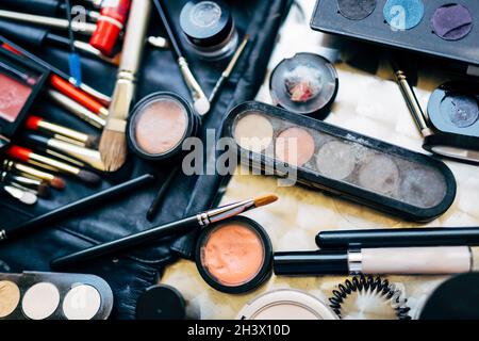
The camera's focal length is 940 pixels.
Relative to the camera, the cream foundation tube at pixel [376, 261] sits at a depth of 57 centimetres.
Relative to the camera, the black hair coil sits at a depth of 59 centimetres.
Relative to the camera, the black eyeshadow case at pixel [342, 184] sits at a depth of 59 centimetres.
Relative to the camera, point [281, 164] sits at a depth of 60 centimetres.
